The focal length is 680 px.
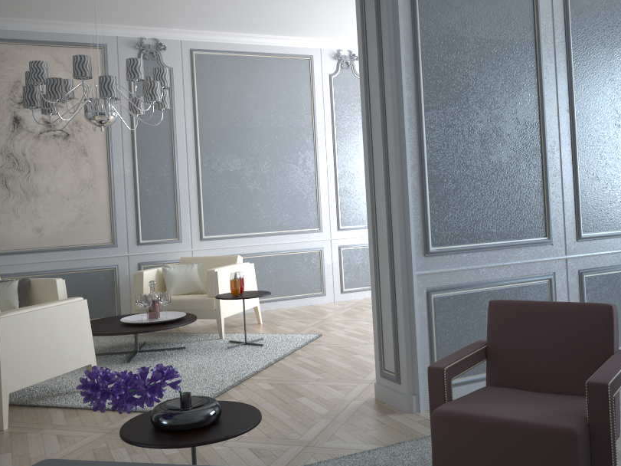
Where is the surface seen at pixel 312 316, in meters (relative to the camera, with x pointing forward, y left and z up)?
(6.33, -0.02, -0.77)

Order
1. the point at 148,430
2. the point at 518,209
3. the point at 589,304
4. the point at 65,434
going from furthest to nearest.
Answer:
the point at 518,209 → the point at 65,434 → the point at 589,304 → the point at 148,430

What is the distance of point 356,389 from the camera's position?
12.3 ft

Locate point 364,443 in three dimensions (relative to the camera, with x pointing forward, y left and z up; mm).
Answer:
(2910, -228, -888)

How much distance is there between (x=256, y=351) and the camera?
487cm

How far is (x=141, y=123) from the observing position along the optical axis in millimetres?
6316

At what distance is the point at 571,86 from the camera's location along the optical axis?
3.66 metres

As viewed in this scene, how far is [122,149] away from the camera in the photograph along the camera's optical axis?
20.5ft

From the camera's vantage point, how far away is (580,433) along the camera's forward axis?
1.89 meters

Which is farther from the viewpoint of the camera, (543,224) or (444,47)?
(543,224)

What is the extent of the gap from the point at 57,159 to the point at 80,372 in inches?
88.9

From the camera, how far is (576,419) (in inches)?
76.8

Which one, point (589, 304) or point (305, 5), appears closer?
point (589, 304)

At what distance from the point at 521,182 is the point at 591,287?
76 centimetres

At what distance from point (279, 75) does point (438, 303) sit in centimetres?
415

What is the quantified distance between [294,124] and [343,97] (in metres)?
0.65

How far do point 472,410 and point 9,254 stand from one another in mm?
4892

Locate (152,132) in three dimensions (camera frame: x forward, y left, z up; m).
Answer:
(6.36, 1.47, 0.93)

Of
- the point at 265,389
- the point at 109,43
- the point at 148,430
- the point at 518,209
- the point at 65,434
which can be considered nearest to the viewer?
the point at 148,430

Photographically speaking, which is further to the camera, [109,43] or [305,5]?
[109,43]

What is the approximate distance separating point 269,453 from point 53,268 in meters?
3.83

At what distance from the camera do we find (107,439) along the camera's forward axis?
319 cm

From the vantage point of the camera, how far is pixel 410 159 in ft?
10.7
